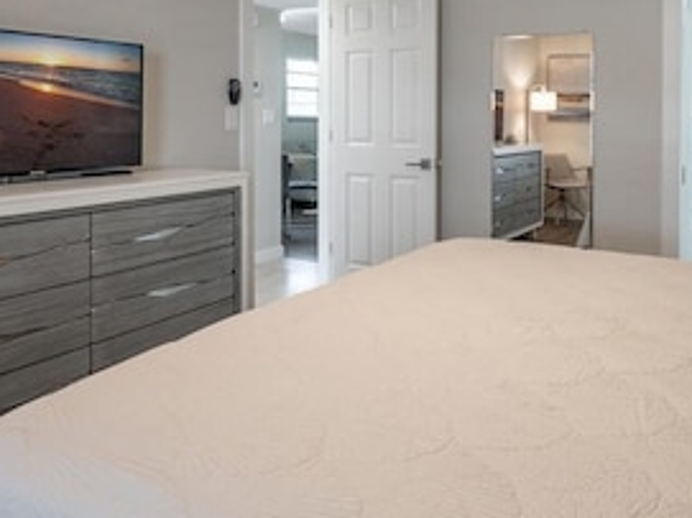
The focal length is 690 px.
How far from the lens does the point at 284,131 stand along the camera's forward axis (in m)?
7.61

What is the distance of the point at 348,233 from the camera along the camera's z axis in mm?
4549

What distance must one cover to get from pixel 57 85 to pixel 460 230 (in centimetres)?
241

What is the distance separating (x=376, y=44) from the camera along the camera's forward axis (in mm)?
4229

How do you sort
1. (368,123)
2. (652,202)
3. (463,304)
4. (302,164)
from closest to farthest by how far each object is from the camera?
(463,304)
(652,202)
(368,123)
(302,164)

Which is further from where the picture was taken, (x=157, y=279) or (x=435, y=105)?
(x=435, y=105)

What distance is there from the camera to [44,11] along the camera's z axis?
2834 mm

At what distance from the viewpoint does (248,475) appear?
3.26ft

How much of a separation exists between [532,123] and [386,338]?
140 inches

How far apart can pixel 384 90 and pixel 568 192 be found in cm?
149

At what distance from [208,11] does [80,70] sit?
941mm

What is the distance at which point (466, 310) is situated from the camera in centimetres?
172

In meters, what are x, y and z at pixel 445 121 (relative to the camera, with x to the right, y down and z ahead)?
(0.64, -0.88, 4.20)

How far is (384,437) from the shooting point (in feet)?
3.55

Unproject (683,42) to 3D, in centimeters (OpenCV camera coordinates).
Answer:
(184, -118, 340)

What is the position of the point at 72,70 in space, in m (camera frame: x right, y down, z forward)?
(-1.05, -0.76, 2.78)

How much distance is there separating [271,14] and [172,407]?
5.63 m

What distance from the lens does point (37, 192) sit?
241cm

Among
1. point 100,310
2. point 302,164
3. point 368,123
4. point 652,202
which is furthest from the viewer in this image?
point 302,164

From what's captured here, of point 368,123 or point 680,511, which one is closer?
point 680,511

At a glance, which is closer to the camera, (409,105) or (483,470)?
(483,470)

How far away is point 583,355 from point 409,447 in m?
0.52

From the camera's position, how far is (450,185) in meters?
4.25
